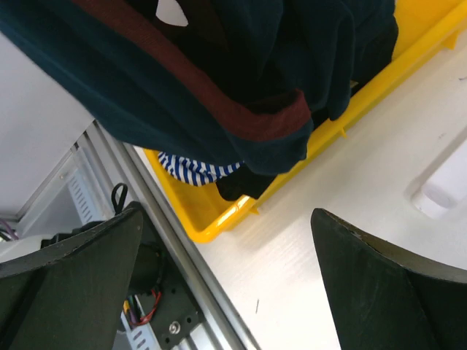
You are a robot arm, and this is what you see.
**Question:** To make the centring error on the yellow bin at (417, 14) worse, should the camera be rotated right or left?
**Answer:** left

**Question:** A crop window starts centred on the image; to bring it closer to the yellow bin at (417, 14), should it slide right or left?
**Answer:** right

